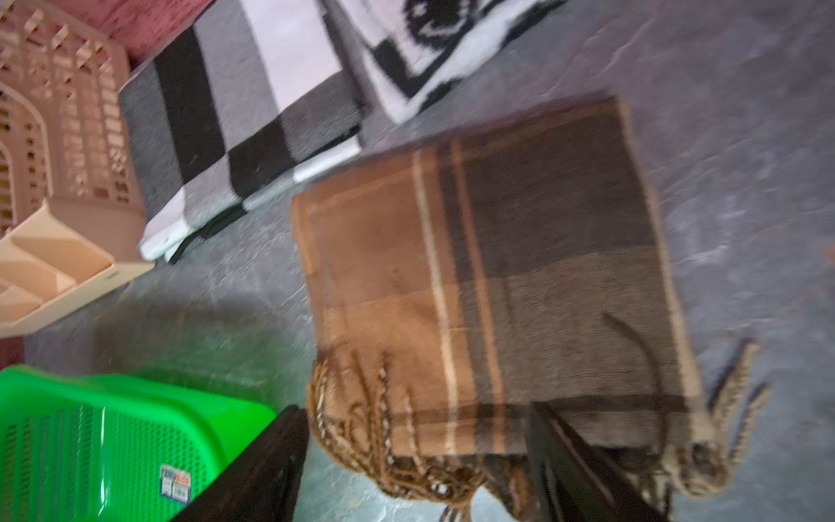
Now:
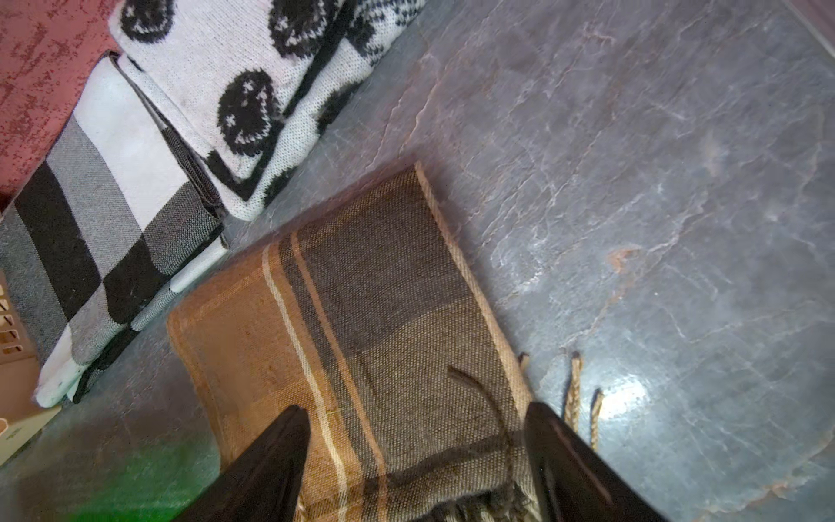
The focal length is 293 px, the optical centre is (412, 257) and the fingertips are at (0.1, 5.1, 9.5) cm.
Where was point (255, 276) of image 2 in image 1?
[402, 176]
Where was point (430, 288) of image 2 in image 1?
[606, 228]
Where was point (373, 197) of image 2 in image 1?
[564, 119]
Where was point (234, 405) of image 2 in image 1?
[343, 300]
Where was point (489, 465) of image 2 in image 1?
[635, 422]
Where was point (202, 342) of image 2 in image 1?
[325, 231]
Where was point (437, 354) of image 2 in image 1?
[593, 298]
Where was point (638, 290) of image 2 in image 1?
out of view
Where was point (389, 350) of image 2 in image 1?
[539, 282]
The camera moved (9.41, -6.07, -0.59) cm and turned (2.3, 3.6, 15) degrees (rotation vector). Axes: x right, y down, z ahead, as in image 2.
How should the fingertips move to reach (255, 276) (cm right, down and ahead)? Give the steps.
In image 1: (402, 176)
Lens distortion: small
Corrected for the turn = (402, 176) rotated by (-2.3, -3.6, -15) degrees = (365, 196)
Parallax in x = 365 - 255 = 110 px
Pixels from centre = 365 - 412 = -47 px
Depth = (focal length * move right - pixels from centre * move ahead) / parallax = (293 * 9.41 - (-47) * (-0.59)) / 110 = (2757.13 - 27.73) / 110 = 2729.4 / 110 = 24.8 cm
Right of the camera ~ -13.4 cm
Down from the camera ~ 1.4 cm
From the fingertips = (right, down, depth) - fingertips = (-13.4, 1.4, 24.8) - (0.1, 5.1, 9.5) = (-13.5, -3.7, 15.3) cm
Between the fingers? no
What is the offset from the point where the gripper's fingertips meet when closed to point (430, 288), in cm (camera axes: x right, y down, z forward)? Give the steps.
In image 1: (606, 228)
Lens distortion: small
Corrected for the turn = (606, 228) rotated by (-2.3, -3.6, -15) degrees = (568, 196)
Parallax in x = 568 - 430 = 138 px
Pixels from centre = 568 - 412 = 156 px
Depth = (focal length * move right - pixels from centre * move ahead) / parallax = (293 * 9.41 - 156 * (-0.59)) / 138 = (2757.13 - (-92.04)) / 138 = 2849.17 / 138 = 20.6 cm
Right of the camera ~ 1.3 cm
Down from the camera ~ 2.0 cm
From the fingertips = (right, down, depth) - fingertips = (1.3, 2.0, 20.6) - (0.1, 5.1, 9.5) = (1.2, -3.1, 11.1) cm
Between the fingers? no
